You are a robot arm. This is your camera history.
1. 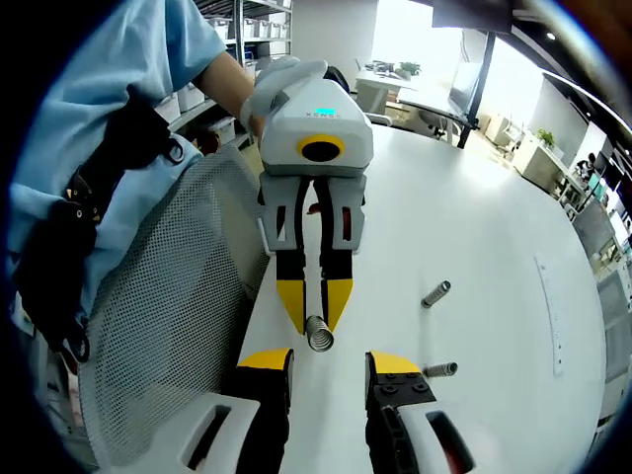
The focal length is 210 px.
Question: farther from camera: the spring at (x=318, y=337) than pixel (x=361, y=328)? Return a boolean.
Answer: False

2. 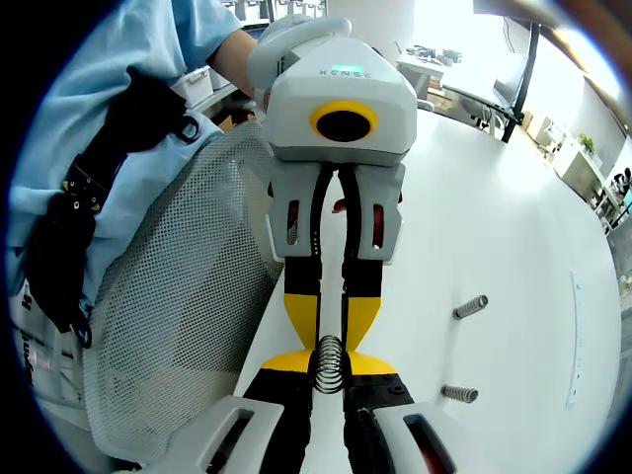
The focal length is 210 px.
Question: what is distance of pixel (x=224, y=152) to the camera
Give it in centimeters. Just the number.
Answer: 20.3

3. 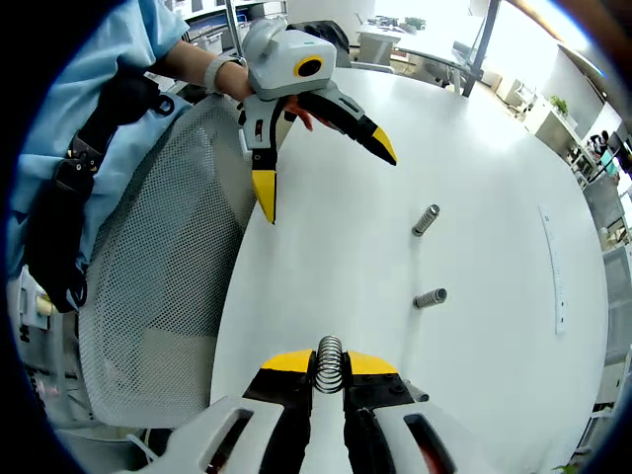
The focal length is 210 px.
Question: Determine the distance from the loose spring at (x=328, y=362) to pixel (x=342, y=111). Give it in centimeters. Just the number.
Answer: 22.8

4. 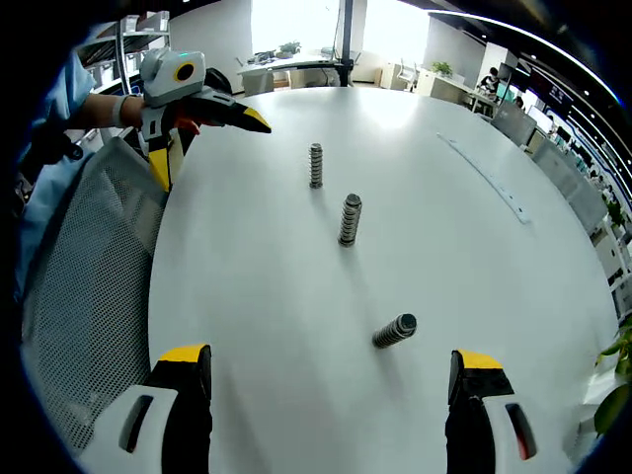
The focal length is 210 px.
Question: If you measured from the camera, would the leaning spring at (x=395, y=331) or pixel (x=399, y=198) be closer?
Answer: leaning spring at (x=395, y=331)

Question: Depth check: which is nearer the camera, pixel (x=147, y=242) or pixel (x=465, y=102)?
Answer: pixel (x=147, y=242)

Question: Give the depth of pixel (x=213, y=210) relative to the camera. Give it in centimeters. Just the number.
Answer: 23.7

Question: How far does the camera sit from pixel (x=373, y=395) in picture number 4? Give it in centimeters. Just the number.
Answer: 13.7

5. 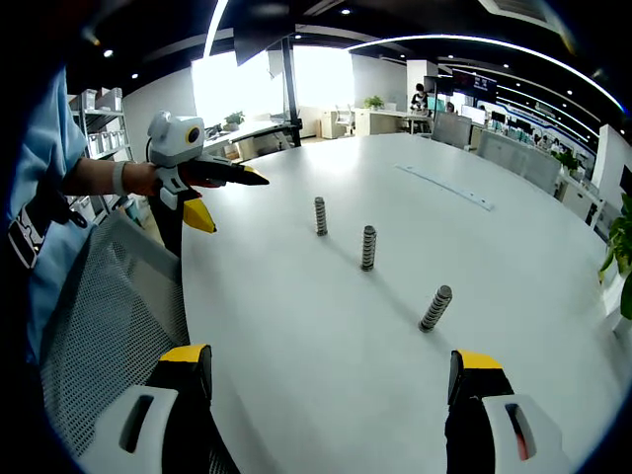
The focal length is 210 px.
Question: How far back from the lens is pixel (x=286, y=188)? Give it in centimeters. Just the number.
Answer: 46.6

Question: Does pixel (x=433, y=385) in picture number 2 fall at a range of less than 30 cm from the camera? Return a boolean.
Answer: True

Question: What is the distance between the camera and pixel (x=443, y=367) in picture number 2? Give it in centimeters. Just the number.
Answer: 18.6

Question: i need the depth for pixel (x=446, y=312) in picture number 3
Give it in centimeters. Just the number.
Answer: 22.2

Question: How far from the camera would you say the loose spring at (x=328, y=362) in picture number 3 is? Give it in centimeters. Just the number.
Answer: 9.6

